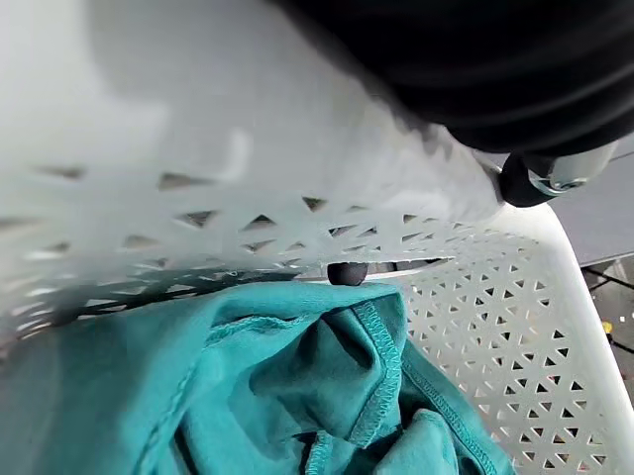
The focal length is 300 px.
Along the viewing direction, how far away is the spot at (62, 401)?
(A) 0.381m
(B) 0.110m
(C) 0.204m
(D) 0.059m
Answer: D
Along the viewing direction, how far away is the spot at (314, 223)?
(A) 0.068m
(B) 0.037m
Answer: A
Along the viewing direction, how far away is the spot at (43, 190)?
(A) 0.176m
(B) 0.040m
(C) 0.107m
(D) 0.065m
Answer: B
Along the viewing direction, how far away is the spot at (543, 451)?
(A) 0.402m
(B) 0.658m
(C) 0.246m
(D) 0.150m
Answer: D
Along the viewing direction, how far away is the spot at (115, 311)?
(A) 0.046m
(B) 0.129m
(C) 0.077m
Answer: C
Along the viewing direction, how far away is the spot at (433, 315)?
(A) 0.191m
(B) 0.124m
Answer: A
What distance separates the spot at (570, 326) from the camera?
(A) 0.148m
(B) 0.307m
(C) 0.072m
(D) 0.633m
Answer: A
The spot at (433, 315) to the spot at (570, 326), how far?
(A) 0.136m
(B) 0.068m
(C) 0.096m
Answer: B
